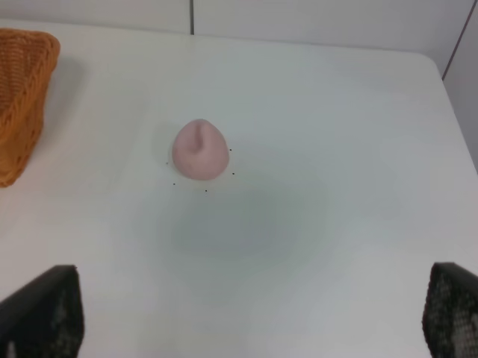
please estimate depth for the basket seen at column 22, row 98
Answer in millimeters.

449mm

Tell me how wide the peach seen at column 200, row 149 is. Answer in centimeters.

6.6cm

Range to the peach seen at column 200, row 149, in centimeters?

48.9cm

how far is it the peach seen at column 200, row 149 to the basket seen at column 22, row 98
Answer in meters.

0.181m

